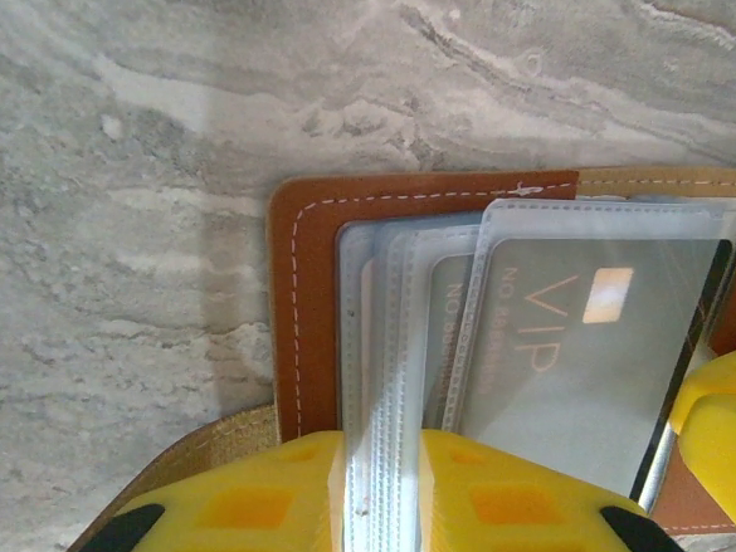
So how far is the sleeved VIP card at column 581, row 348 from the tabletop at column 117, row 159, in meters? 0.086 m
What's the depth of the surface at column 435, row 87 in this frame, in meters? 0.080 m
Estimate the camera's range to the sleeved VIP card at column 581, row 348. (Unit: meters) 0.095 m
Could you estimate how much farther the surface at column 507, row 189 is from the camera than the surface at column 3, row 64, in meters? 0.027 m
Depth of the tabletop at column 117, row 159 from the viewer, in meters? 0.068 m
Say the depth of the surface at column 634, row 30. (Unit: meters) 0.088 m
The surface at column 263, row 352: less than 0.041 m from camera? no
